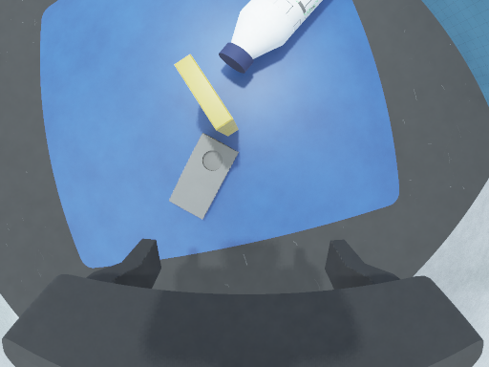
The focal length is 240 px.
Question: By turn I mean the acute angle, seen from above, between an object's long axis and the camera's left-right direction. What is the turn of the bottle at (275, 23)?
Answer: 53 deg

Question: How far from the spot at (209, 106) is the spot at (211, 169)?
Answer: 10 cm

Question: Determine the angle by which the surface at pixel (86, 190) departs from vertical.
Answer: 90 deg

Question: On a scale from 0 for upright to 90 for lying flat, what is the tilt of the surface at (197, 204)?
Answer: 90 deg

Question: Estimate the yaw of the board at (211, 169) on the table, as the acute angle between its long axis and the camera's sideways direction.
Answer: 61 deg

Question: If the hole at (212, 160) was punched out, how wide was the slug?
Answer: 2 cm

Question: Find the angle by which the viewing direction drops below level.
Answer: 81 deg

